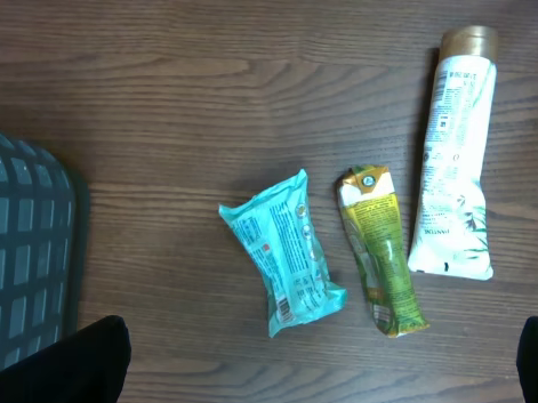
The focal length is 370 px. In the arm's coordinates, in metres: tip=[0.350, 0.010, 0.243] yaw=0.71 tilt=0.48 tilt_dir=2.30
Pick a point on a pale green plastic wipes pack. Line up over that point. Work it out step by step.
Pale green plastic wipes pack: pixel (271, 224)
Spot straight below the gripper: (318, 252)
Gap right in the picture ≈ -0.040 m
Gap up in the picture ≈ 0.024 m
Picture right, in the arm's axes = (cos(yaw), sin(yaw)) = (cos(0.71), sin(0.71)) = (0.758, 0.652)
Picture up, in the arm's axes = (-sin(yaw), cos(yaw)) = (-0.652, 0.758)
Move = gap right * picture right + gap up * picture up = -0.040 * (0.758, 0.652) + 0.024 * (-0.652, 0.758) = (-0.046, -0.008) m
Goal = tip + move = (0.350, 0.010) + (-0.046, -0.008) = (0.304, 0.002) m
Length of the move = sqrt((-0.046)^2 + (-0.008)^2) = 0.047 m
Lined up before moving (within 0.02 m)? 0.047 >= 0.02, so no
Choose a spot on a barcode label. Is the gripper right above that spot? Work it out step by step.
Barcode label: pixel (283, 306)
Spot straight below the gripper: (318, 252)
Gap right in the picture ≈ -0.029 m
Gap up in the picture ≈ -0.046 m
Picture right, in the arm's axes = (cos(yaw), sin(yaw)) = (cos(0.71), sin(0.71)) = (0.758, 0.652)
Picture up, in the arm's axes = (-sin(yaw), cos(yaw)) = (-0.652, 0.758)
Move = gap right * picture right + gap up * picture up = -0.029 * (0.758, 0.652) + (-0.046) * (-0.652, 0.758) = (0.008, -0.054) m
Goal = tip + move = (0.350, 0.010) + (0.008, -0.054) = (0.358, -0.044) m
Length of the move = sqrt(0.008^2 + (-0.054)^2) = 0.055 m
Lined up (within 0.02 m)? 0.055 >= 0.02, so no
